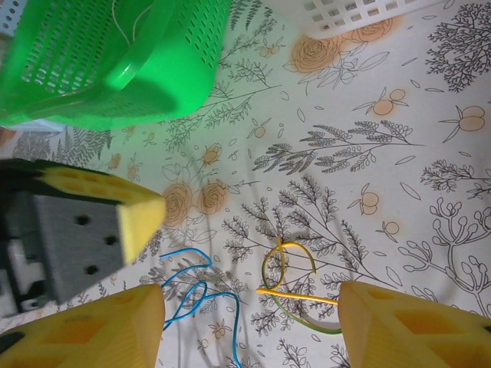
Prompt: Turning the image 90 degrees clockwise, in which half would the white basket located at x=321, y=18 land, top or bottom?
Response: bottom

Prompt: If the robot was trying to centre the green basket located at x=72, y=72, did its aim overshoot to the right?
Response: yes

